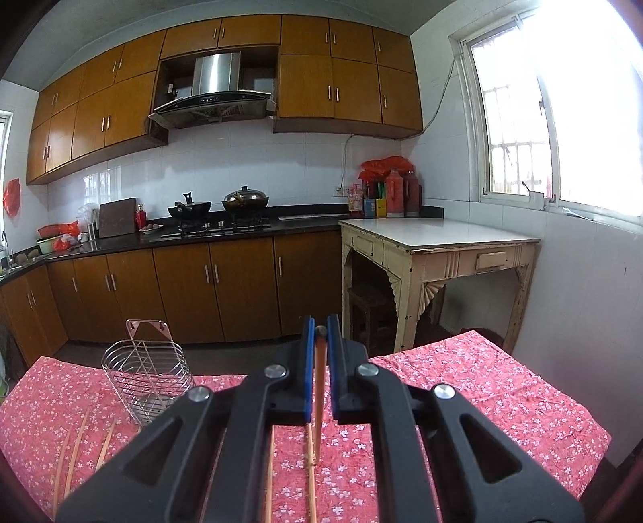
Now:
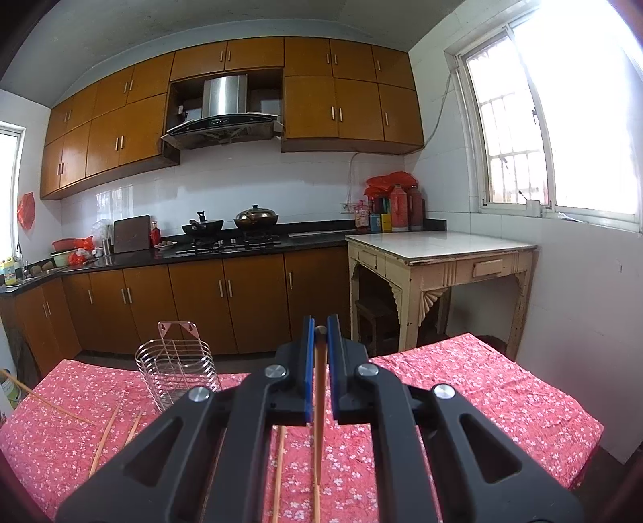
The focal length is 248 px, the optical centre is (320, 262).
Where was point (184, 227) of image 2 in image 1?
[169, 210]
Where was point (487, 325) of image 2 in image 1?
[484, 318]
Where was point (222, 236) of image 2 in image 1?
[209, 218]
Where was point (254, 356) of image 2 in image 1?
[243, 344]
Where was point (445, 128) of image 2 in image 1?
[446, 114]
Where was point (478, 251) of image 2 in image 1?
[481, 241]
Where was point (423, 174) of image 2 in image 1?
[421, 160]
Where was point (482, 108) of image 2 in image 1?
[486, 96]
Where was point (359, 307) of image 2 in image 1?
[351, 296]
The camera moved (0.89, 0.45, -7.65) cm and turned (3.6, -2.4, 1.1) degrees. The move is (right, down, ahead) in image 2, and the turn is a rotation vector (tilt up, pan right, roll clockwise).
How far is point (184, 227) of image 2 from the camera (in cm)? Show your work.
Match in image 1: (169, 210)
Lens distortion: too large to triangulate
Depth by eye: about 153.1 cm
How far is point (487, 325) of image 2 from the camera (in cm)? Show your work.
Match in image 1: (484, 318)
Lens distortion: too large to triangulate
Depth by eye: about 131.9 cm
